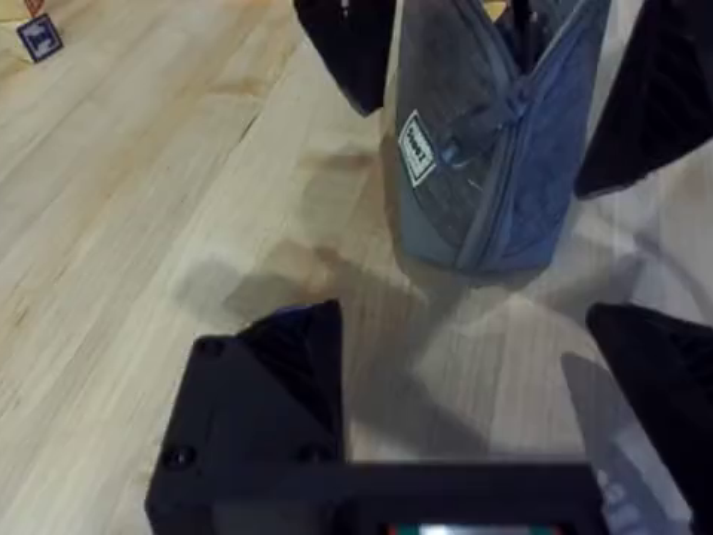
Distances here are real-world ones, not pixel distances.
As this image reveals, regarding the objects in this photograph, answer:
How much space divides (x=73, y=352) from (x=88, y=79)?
0.804ft

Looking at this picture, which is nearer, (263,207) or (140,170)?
(263,207)

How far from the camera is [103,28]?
45.2 centimetres

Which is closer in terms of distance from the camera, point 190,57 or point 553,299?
point 553,299

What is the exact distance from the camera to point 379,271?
278 mm

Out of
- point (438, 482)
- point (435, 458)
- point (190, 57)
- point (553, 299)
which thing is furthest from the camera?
point (190, 57)

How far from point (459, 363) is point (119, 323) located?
0.548 feet

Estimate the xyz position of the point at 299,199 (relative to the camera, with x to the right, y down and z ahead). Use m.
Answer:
(-0.033, -0.039, 0.313)

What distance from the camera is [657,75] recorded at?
0.160 m

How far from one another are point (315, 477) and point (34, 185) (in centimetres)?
33.2

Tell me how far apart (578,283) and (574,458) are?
88 mm

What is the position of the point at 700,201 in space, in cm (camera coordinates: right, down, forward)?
(18.4, -3.5, 29.5)

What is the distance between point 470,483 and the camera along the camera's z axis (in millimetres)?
73

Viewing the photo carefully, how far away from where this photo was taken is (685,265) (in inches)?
10.63

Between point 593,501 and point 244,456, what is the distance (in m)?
0.052

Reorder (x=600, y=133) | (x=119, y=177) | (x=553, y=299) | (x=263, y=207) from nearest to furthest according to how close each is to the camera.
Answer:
(x=600, y=133)
(x=553, y=299)
(x=263, y=207)
(x=119, y=177)

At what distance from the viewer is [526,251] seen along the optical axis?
25.4cm

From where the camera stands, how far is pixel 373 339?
0.253m

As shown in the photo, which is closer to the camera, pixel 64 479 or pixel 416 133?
pixel 64 479

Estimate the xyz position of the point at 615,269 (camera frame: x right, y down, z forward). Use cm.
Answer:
(12.8, 0.1, 27.0)

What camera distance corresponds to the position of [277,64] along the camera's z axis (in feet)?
1.315

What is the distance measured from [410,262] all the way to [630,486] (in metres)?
0.136

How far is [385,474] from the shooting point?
78 mm
